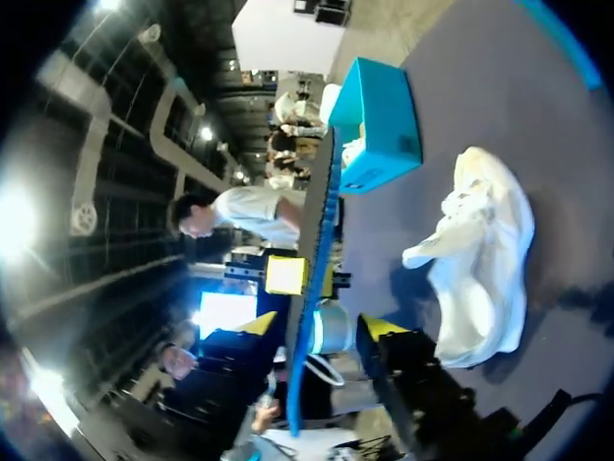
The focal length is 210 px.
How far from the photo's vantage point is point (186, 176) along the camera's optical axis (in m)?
6.03

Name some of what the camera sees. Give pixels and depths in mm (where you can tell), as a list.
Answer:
- insole (315,243)
- white shoe (482,252): 147 mm
- teal shoebox (379,114): 378 mm

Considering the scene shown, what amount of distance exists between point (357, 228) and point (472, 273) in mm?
643

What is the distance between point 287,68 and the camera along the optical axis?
4.82 meters

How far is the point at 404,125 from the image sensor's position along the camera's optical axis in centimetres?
38.6

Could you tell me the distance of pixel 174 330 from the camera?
538.2 cm

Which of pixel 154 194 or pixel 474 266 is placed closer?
pixel 474 266

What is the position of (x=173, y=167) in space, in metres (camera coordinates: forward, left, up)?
(5.430, 4.285, 2.022)

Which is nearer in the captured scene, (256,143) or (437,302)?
(437,302)

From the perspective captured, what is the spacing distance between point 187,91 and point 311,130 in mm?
4768

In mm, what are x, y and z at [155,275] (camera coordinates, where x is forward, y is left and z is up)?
(4947, 4597, -1289)

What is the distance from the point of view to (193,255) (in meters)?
6.53

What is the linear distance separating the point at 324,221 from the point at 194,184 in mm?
7698

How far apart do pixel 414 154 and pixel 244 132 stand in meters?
8.81

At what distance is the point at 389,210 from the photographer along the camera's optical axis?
0.54 m

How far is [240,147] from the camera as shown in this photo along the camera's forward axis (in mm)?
7836

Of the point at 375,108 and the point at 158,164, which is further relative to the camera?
the point at 158,164

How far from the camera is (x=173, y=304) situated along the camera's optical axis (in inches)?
217.66
